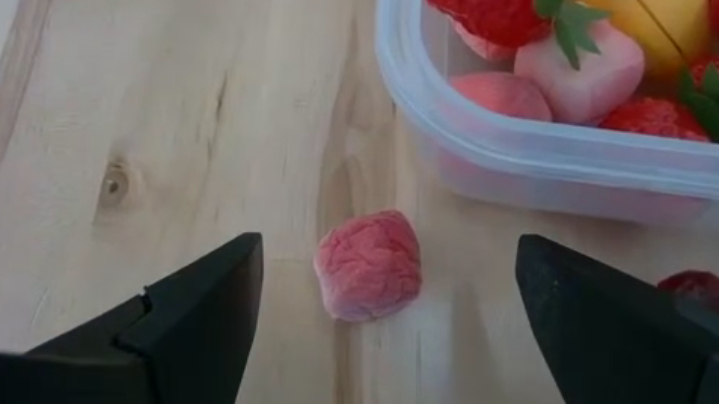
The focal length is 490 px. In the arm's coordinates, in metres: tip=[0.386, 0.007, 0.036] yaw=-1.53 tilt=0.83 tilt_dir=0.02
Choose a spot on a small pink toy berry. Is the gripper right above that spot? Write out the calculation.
Small pink toy berry: at (368, 252)
Going straight down, the gripper lands at: (389, 265)
Gap right in the picture ≈ -0.005 m
Gap up in the picture ≈ 0.003 m
Picture right, in the arm's axes = (cos(yaw), sin(yaw)) = (cos(-1.53), sin(-1.53)) = (0.041, -0.999)
Picture up, in the arm's axes = (-sin(yaw), cos(yaw)) = (0.999, 0.041)
Move = gap right × picture right + gap up × picture up = -0.005 × (0.041, -0.999) + 0.003 × (0.999, 0.041) = (0.003, 0.005) m
Goal = tip + move = (0.386, 0.007) + (0.003, 0.005) = (0.389, 0.012) m
Distance to move = √(0.003² + 0.005²) = 0.006 m
Lined up (within 0.02 m)? 0.006 < 0.02, so yes
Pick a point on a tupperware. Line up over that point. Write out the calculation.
Tupperware: at (570, 169)
Going straight down, the gripper lands at: (389, 265)
Gap right in the picture ≈ 0.026 m
Gap up in the picture ≈ 0.004 m
Picture right, in the arm's axes = (cos(yaw), sin(yaw)) = (cos(-1.53), sin(-1.53)) = (0.041, -0.999)
Picture up, in the arm's axes = (-sin(yaw), cos(yaw)) = (0.999, 0.041)
Move = gap right × picture right + gap up × picture up = 0.026 × (0.041, -0.999) + 0.004 × (0.999, 0.041) = (0.005, -0.026) m
Goal = tip + move = (0.386, 0.007) + (0.005, -0.026) = (0.391, -0.019) m
Distance to move = √(0.005² + (-0.026)²) = 0.026 m
Lined up before moving (within 0.02 m)? 0.026 ≥ 0.02, so no
